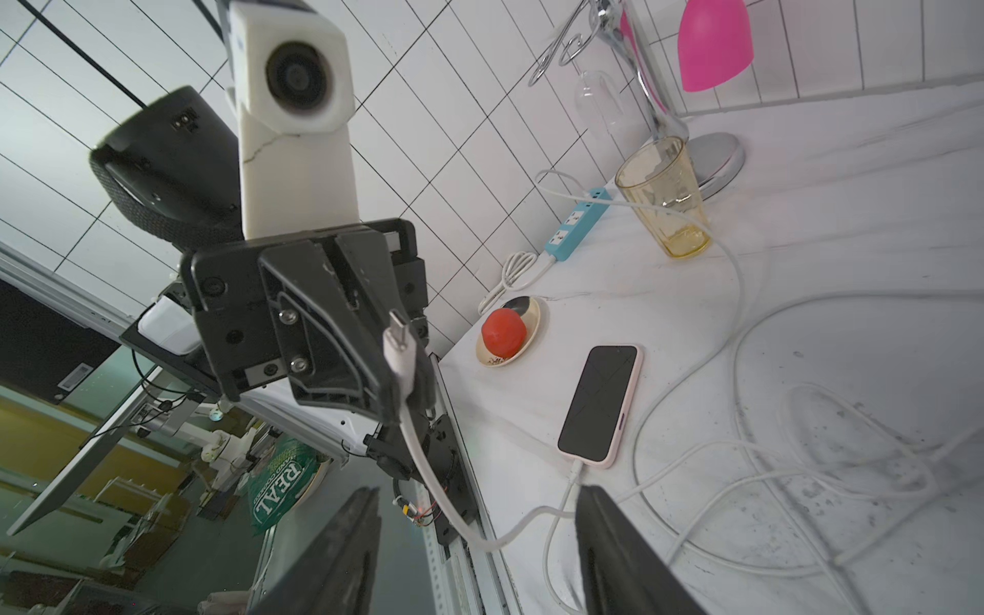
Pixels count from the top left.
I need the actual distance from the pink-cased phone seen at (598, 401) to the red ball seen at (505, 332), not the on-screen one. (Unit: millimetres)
205

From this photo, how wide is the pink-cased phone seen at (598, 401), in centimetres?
7.3

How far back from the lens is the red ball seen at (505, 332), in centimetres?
59.5

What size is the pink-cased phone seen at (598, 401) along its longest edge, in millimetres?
149

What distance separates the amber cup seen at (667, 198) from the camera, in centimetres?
42.7

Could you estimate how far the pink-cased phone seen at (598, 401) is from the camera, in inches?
17.0

